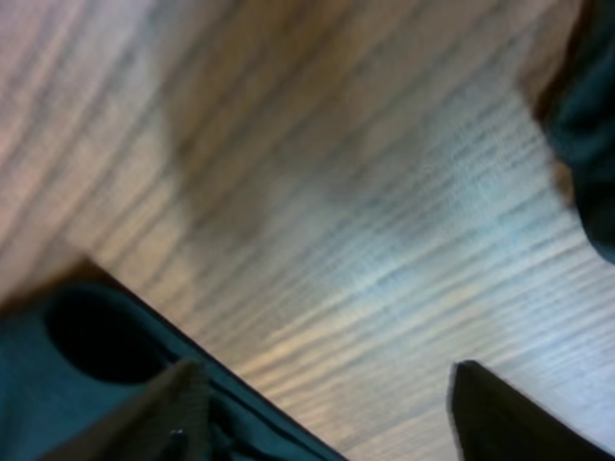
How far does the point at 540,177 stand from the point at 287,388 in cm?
12.4

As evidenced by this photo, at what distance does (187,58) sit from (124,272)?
0.244ft

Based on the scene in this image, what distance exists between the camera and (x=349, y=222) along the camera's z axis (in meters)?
0.13

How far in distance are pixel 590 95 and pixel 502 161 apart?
0.03 metres

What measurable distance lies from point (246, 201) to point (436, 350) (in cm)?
9.3

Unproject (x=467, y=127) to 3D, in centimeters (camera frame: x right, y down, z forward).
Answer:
(4.2, -2.7, 10.8)

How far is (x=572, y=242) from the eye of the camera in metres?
0.13

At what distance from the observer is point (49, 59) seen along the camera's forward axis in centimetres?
10.2

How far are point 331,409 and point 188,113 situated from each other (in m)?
0.14

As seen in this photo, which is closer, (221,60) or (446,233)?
(221,60)

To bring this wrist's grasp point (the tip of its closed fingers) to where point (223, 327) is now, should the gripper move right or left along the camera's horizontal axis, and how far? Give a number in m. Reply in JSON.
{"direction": "left", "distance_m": 0.035}

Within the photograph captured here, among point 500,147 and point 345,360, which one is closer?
point 500,147

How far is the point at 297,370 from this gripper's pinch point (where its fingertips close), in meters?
0.07

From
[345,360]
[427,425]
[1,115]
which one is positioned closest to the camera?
[1,115]

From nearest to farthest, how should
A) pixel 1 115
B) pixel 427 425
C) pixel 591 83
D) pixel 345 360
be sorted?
pixel 591 83, pixel 1 115, pixel 345 360, pixel 427 425

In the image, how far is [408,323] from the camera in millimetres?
150

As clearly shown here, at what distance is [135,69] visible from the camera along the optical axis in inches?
4.04

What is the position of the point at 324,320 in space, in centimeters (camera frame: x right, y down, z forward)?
(0.6, 3.3, 15.0)

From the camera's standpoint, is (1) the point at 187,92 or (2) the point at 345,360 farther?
(2) the point at 345,360

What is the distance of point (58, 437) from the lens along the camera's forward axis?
0.14m

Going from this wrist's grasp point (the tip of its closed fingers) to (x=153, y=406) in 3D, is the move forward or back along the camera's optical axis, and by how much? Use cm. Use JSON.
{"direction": "back", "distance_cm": 2.4}

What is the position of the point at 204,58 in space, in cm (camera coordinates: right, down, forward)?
(-2.5, -4.1, 10.0)

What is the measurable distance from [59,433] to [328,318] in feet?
0.32

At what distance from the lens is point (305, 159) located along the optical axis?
115 millimetres

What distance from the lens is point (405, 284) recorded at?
13.9 centimetres

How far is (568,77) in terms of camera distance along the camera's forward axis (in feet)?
0.33

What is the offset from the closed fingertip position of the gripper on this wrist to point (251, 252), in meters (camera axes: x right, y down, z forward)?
(-0.022, -0.027, 0.039)
